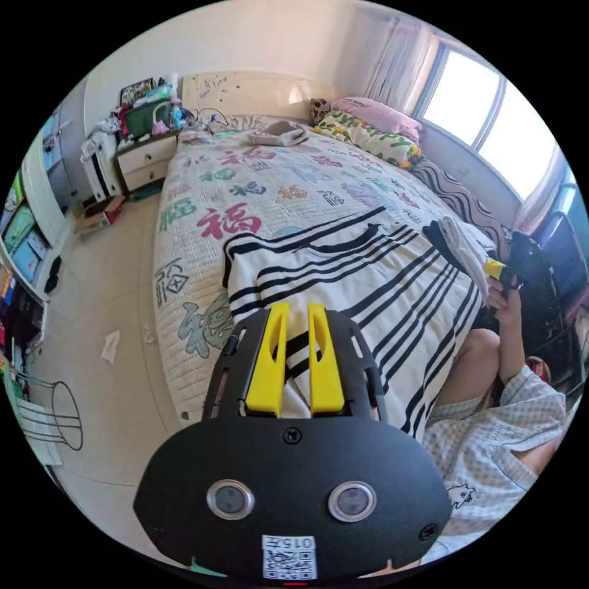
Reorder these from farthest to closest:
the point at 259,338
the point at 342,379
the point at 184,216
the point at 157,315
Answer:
the point at 184,216 > the point at 157,315 > the point at 259,338 > the point at 342,379

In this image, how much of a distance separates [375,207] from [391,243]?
16.9cm

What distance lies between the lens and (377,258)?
11.57 inches

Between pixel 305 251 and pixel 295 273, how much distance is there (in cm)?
5.7

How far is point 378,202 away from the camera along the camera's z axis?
1.437 ft

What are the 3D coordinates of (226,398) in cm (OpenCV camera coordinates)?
(-2.9, 4.1, 6.0)

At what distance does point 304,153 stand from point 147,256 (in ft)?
2.326

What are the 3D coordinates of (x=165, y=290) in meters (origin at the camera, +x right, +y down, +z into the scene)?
(-0.194, -0.013, 0.210)

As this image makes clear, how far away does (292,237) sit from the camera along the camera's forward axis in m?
0.282

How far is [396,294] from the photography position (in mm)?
251

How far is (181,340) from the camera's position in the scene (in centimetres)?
18.4

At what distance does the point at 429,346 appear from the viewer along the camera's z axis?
20.8 centimetres

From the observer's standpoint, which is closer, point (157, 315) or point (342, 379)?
point (342, 379)

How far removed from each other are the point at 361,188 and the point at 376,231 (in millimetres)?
258

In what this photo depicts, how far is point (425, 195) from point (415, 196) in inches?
8.15

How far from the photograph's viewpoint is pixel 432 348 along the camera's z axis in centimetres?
20.7

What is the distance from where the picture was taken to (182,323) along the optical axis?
0.193 meters

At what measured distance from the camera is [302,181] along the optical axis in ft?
1.315

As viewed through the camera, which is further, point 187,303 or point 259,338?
point 187,303

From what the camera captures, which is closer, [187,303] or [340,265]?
[187,303]

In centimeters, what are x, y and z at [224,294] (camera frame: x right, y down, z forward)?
(-9.3, -0.6, 20.9)

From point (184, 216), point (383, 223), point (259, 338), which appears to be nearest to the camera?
point (259, 338)

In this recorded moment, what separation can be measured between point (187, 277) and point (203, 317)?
0.232 ft
